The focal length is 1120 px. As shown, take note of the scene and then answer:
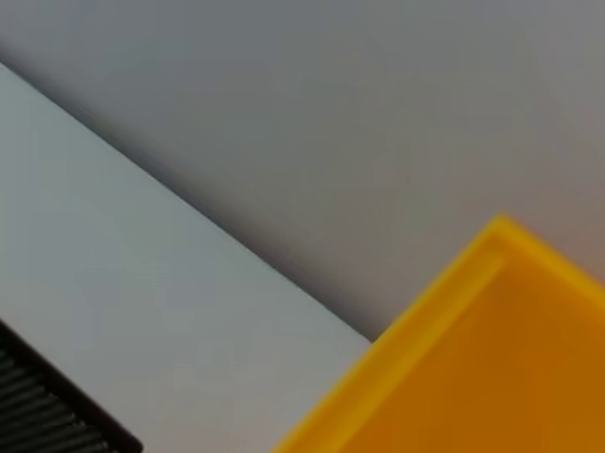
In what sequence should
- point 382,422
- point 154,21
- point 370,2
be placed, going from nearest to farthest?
point 382,422 < point 370,2 < point 154,21

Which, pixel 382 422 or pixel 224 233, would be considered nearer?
pixel 382 422

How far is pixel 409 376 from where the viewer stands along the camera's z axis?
270 millimetres

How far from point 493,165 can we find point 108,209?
15.5cm

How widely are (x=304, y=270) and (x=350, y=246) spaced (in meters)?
0.03

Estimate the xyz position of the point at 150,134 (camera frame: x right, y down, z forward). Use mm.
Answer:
(-61, -37, 447)

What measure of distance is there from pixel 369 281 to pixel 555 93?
11.6 cm

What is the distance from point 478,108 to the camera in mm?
355

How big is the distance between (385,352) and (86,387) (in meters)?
0.15

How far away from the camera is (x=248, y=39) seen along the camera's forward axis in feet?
1.29

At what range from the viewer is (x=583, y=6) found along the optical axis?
31.9 cm

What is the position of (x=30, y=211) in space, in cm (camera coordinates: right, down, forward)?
(-10.2, -0.6, 42.2)

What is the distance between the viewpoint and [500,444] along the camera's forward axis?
35.0 centimetres

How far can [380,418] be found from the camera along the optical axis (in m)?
0.27

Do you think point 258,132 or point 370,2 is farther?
point 258,132

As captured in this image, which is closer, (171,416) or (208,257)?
(171,416)

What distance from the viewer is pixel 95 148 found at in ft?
1.49

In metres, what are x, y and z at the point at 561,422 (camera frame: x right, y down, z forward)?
(0.075, 0.057, 0.332)

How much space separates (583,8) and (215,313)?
0.18 m

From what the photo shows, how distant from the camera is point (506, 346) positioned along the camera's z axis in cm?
32.7

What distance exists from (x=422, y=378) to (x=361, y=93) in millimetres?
121

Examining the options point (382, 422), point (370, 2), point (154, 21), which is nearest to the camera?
point (382, 422)

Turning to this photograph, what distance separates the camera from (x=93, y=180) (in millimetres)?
443
